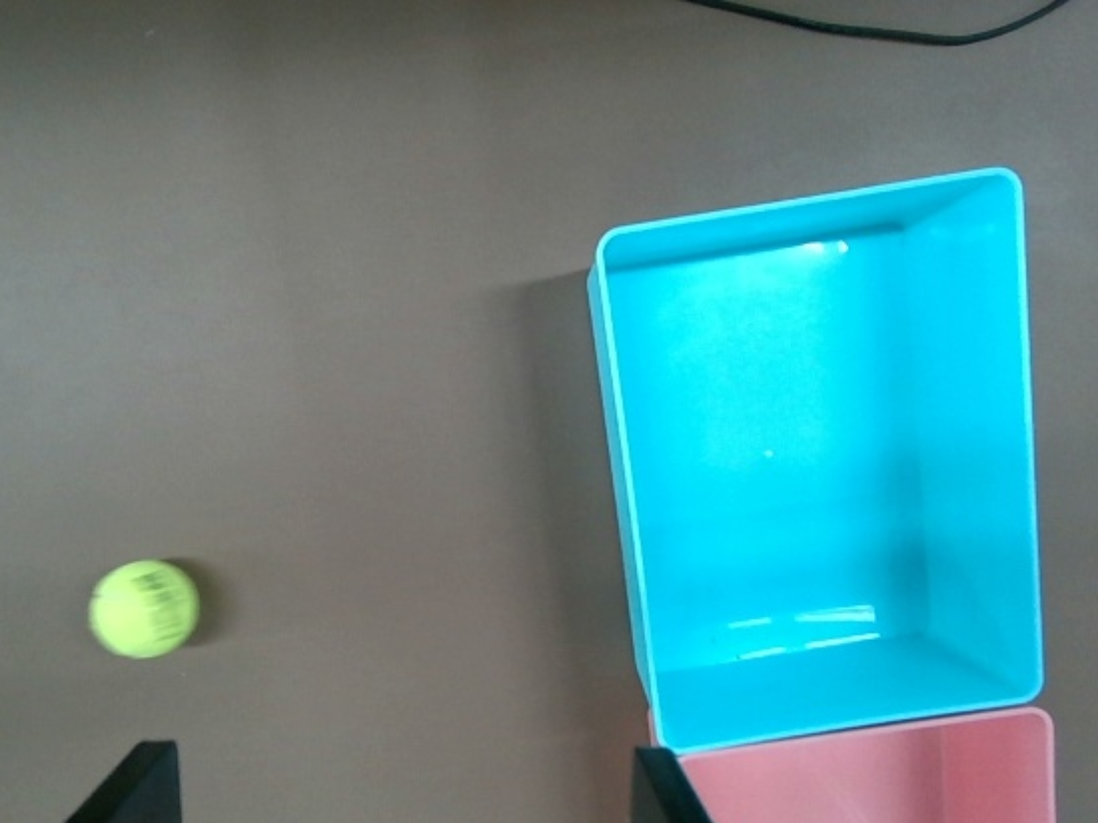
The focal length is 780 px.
For my lab report, what is the width of the tennis ball, in inches? 2.8 inches
So how far away from us is the tennis ball in this picture, in inches? 20.6 inches
